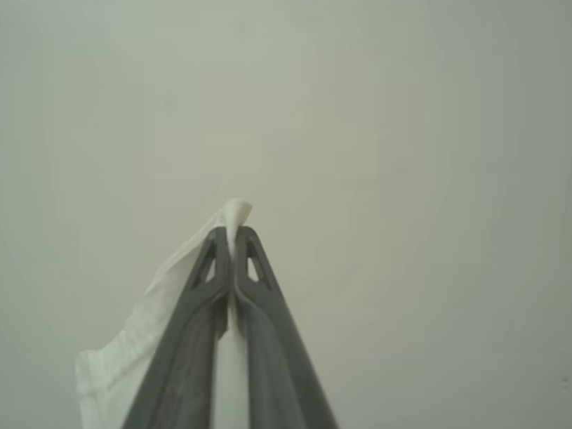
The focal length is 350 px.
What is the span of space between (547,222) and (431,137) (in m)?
0.166

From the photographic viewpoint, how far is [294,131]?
1.363 ft

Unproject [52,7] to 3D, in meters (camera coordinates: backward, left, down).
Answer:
(-0.390, 0.299, -0.267)

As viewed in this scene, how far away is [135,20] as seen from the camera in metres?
0.402

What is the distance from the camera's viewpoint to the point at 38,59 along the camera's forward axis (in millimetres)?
398

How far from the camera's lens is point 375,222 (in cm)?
42.6

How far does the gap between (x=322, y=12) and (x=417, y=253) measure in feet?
1.005

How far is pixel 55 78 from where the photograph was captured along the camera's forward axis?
1.313 feet

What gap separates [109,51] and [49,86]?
91 mm

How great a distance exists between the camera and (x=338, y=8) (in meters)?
0.401

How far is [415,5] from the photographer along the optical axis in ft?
1.351

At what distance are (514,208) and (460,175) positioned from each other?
0.075 meters

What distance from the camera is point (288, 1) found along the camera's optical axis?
40.1 centimetres

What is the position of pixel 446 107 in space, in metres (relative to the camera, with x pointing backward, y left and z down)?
(-0.419, -0.186, -0.125)

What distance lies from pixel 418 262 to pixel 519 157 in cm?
16.8

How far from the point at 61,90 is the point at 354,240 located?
416 millimetres

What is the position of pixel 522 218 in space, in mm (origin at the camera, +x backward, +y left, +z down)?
(-432, -275, 4)

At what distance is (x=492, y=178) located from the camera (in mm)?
427
